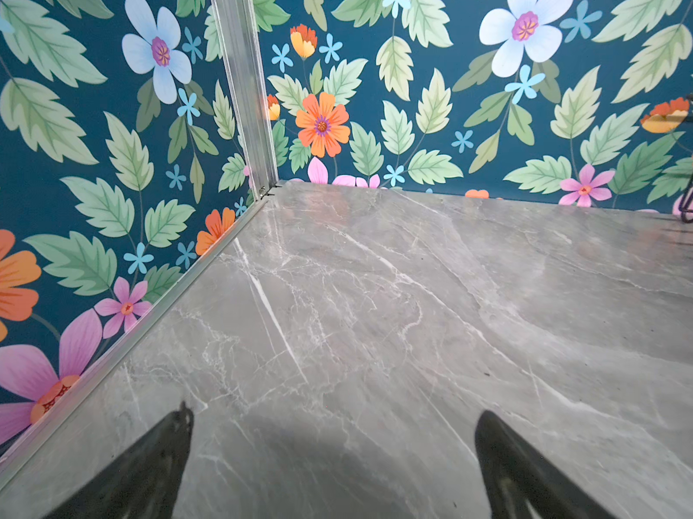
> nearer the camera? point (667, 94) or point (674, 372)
point (674, 372)
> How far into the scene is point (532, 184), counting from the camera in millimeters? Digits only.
423
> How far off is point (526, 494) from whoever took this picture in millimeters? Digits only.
63
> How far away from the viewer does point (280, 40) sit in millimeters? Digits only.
402
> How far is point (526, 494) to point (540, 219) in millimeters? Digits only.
372
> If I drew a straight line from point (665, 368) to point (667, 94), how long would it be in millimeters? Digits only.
306
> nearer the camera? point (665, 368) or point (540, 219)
point (665, 368)
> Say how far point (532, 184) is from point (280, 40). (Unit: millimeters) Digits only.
400
